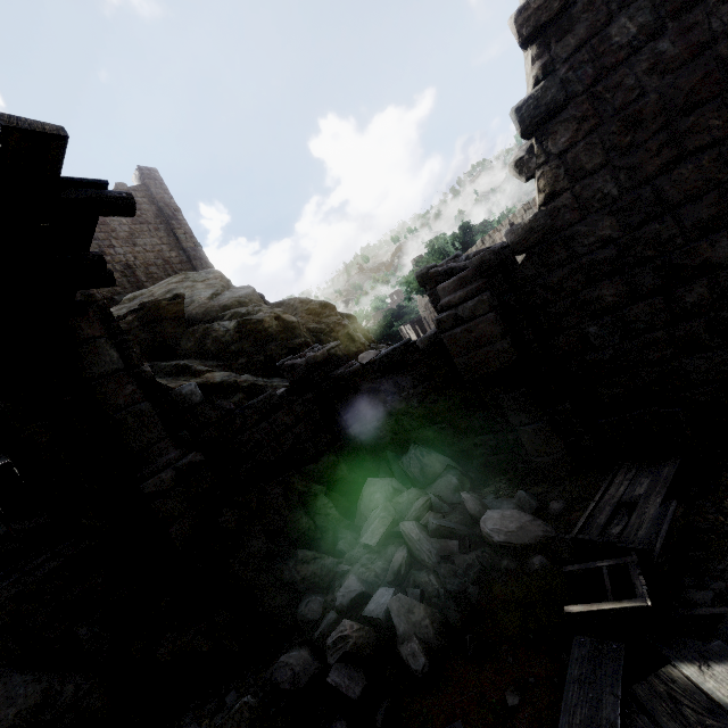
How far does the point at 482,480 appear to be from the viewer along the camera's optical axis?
7.47m

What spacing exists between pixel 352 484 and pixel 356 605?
149 inches

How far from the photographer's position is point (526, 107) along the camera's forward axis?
504 centimetres

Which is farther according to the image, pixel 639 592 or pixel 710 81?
pixel 710 81

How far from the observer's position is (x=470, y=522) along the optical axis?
571cm

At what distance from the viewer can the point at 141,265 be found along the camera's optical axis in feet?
70.7

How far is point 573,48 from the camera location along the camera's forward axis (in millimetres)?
4641

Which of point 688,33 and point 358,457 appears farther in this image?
point 358,457

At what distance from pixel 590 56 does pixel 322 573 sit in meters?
8.01

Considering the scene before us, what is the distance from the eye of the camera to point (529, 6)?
4.67 m

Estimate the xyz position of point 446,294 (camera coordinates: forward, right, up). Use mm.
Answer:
(6070, 1375, 1167)

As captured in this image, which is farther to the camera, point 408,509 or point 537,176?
point 408,509

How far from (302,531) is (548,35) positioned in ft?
26.4

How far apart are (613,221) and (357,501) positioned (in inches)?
274

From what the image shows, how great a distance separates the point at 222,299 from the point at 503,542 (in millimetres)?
15411

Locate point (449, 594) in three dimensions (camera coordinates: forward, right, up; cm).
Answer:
(457, 108, -289)

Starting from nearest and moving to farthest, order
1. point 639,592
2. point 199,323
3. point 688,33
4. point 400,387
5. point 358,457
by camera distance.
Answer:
point 639,592 < point 688,33 < point 400,387 < point 358,457 < point 199,323

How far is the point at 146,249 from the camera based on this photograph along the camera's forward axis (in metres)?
22.2

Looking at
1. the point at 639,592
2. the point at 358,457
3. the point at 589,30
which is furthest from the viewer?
the point at 358,457

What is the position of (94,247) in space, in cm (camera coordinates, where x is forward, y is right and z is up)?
(2000, -1478, 641)

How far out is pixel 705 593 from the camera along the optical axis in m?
3.17

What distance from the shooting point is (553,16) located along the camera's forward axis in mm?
4598

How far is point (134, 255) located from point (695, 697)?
2621 cm
